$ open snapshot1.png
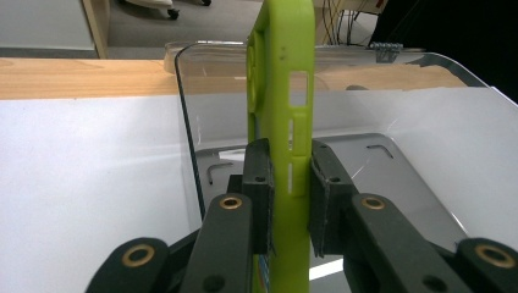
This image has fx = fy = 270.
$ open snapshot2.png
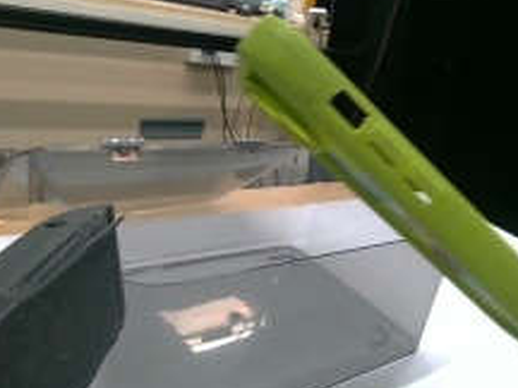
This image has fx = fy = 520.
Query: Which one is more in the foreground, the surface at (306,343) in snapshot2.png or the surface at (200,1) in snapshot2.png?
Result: The surface at (306,343) in snapshot2.png.
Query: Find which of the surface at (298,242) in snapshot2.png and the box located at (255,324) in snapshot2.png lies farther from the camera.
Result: The surface at (298,242) in snapshot2.png.
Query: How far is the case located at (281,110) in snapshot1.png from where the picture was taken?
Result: 9.0 cm.
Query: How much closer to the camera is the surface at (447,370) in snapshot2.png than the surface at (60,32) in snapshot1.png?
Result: 76.6 cm.
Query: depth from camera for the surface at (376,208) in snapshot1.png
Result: 7.0 cm.
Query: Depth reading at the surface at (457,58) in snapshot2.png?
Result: 154.6 cm.
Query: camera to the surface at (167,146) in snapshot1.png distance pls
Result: 22.6 cm.
